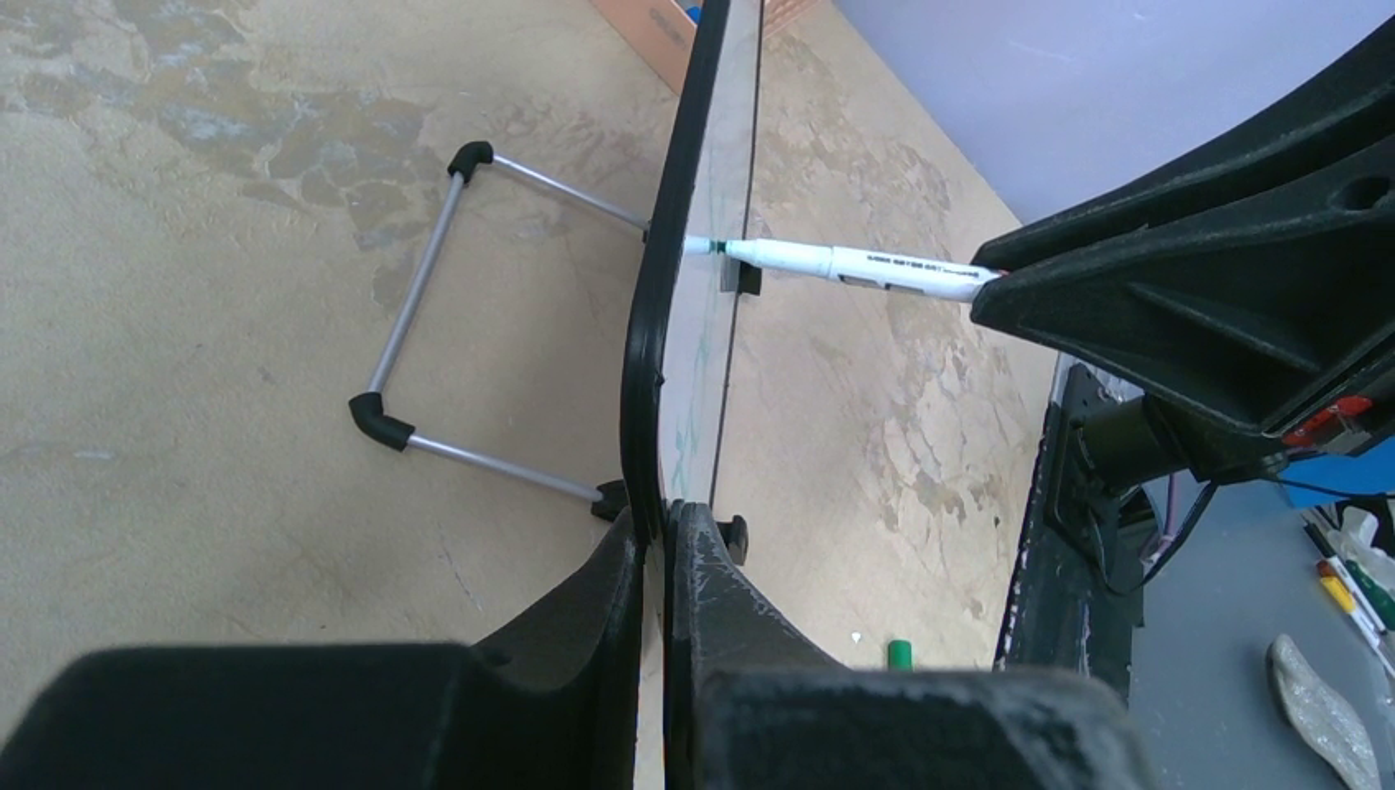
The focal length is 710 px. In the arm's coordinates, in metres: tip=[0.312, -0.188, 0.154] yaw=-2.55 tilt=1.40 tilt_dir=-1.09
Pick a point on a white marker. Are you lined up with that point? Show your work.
White marker: at (859, 267)
Spot straight below the gripper: (471, 646)
Error right in the image ≈ 0.045 m
Error up in the image ≈ 0.076 m
Image right, in the arm's axes = (cos(yaw), sin(yaw)) = (cos(-2.55), sin(-2.55)) = (-0.830, -0.558)
Image up, in the arm's axes = (-sin(yaw), cos(yaw)) = (0.558, -0.830)
Move = error right × image right + error up × image up = 0.045 × (-0.830, -0.558) + 0.076 × (0.558, -0.830) = (0.005, -0.088) m
Target = tip + move = (0.312, -0.188) + (0.005, -0.088) = (0.317, -0.276) m
Distance to move = √(0.005² + (-0.088)²) = 0.088 m
Lined up (within 0.02 m)? 0.088 ≥ 0.02, so no
